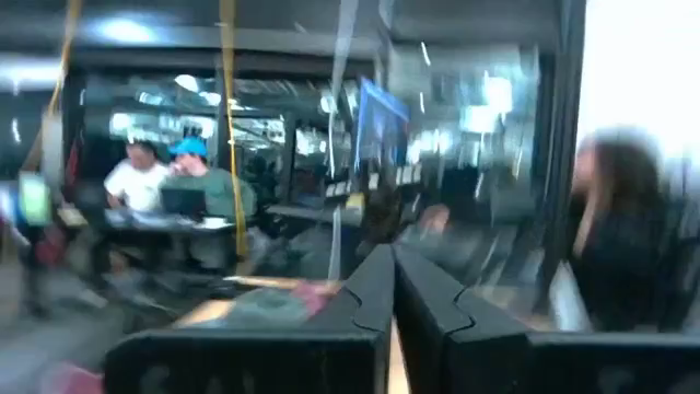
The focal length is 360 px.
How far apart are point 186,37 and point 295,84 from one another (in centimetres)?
98.7

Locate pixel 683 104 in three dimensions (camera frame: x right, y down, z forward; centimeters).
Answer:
(68.8, -20.0, 73.1)

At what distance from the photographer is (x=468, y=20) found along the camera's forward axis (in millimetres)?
2245

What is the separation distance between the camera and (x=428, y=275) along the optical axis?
82mm

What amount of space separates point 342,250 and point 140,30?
9.202 ft

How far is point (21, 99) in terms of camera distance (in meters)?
2.933

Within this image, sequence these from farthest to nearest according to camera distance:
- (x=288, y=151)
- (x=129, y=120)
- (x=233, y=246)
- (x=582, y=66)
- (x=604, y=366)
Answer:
(x=129, y=120)
(x=288, y=151)
(x=233, y=246)
(x=582, y=66)
(x=604, y=366)

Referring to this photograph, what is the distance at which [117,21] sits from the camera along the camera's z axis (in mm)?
2875

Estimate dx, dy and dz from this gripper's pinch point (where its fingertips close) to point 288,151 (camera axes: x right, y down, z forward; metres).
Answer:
(-0.506, -0.390, 2.593)

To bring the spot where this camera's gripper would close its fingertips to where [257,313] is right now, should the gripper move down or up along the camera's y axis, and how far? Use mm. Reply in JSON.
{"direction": "down", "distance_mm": 155}

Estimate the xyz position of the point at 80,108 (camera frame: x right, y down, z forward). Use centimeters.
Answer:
(-241.3, -80.8, 309.2)

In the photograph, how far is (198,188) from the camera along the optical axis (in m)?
2.332

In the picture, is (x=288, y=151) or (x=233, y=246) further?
(x=288, y=151)

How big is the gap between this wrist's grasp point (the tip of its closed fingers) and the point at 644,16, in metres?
0.985

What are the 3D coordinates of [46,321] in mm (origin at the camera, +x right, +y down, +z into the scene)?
(-1954, 770, 2228)

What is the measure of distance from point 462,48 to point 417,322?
2590 mm

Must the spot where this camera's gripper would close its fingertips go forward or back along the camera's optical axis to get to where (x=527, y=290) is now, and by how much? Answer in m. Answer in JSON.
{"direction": "forward", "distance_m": 0.663}

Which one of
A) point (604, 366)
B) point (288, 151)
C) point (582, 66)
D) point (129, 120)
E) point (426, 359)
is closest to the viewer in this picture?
point (604, 366)

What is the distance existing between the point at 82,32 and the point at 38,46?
1.194 feet

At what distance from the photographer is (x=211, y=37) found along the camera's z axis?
281.5 centimetres

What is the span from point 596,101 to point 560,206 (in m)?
0.252

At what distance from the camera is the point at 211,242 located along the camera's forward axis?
2.374m

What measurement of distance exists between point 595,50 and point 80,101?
12.441 feet

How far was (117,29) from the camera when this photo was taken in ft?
9.466

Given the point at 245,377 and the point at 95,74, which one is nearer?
the point at 245,377

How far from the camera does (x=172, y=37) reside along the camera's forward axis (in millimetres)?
2857

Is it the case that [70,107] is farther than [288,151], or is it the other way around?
[70,107]
